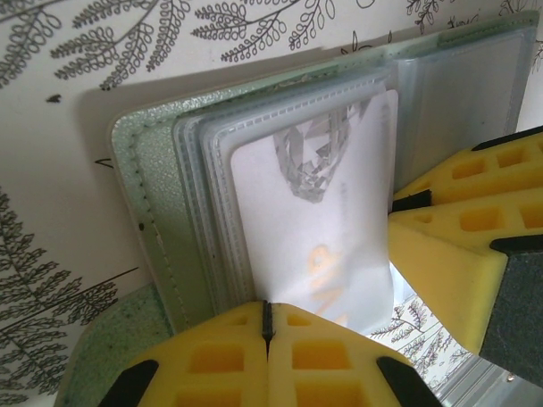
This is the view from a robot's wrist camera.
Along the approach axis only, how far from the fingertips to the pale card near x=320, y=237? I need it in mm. Roughly 12 millimetres.
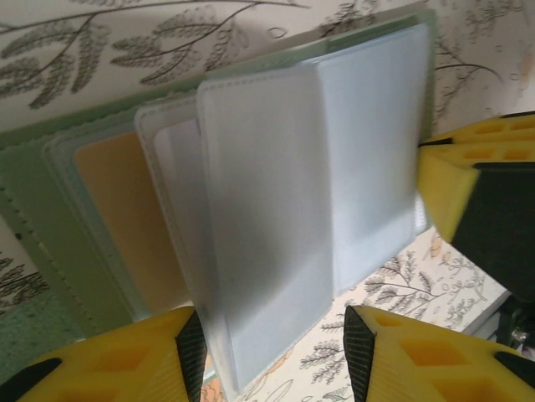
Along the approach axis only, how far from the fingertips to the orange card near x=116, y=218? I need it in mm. Roughly 11 millimetres.
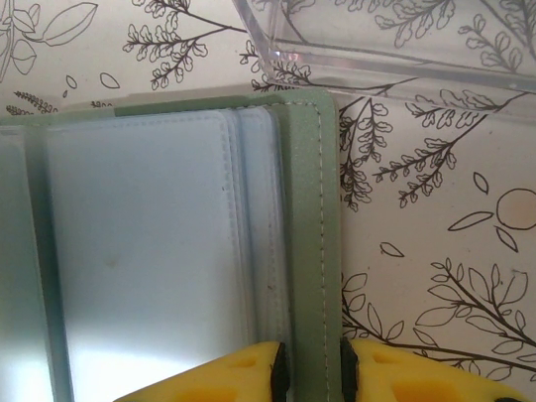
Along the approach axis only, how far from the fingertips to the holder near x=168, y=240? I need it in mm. Roughly 13 millimetres.
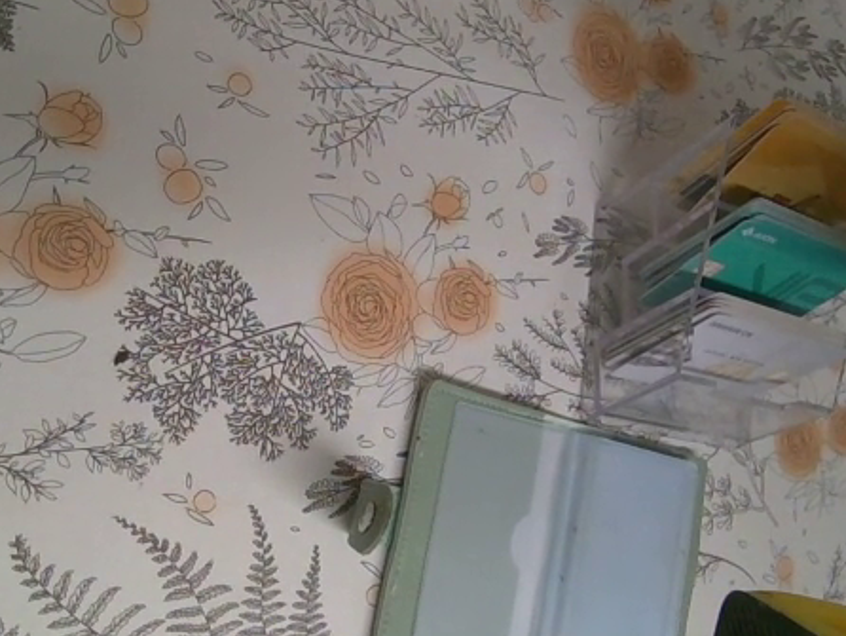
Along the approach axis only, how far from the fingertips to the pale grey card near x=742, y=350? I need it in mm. Roughly 201 millimetres.
